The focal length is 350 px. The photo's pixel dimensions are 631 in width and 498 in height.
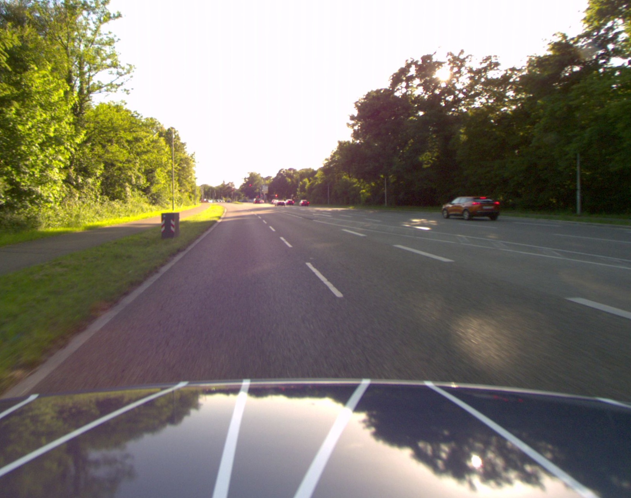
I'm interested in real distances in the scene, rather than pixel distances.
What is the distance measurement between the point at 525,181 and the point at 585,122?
18.3 ft

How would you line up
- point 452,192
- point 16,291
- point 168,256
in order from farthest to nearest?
point 452,192
point 168,256
point 16,291

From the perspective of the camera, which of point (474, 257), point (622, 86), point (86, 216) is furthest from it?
point (622, 86)

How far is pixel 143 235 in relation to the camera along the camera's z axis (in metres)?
15.2

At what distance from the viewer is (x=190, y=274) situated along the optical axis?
7886 millimetres

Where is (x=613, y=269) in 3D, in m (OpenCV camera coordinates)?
(6.24, 0.35, 9.22)

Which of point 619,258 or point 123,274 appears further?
point 619,258

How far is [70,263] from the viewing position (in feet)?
27.8

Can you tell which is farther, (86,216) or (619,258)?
(86,216)

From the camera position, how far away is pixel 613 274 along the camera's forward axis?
8654 millimetres

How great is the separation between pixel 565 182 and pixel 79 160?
34.8m

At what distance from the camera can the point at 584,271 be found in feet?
29.4

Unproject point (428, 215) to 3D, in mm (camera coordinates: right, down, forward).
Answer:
(9157, -3073, 32556)

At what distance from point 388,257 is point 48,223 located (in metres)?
14.6

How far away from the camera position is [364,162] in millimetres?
43622

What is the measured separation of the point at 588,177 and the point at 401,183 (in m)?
31.6

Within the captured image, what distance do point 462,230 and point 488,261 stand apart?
8.83 meters

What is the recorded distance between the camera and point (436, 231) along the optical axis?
1800 centimetres

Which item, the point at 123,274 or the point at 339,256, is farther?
the point at 339,256

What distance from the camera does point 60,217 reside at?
15.1 metres

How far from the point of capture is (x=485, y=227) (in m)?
19.9

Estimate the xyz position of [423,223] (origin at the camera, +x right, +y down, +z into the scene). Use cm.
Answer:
(619, -170, 2312)

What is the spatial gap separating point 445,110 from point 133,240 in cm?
3659
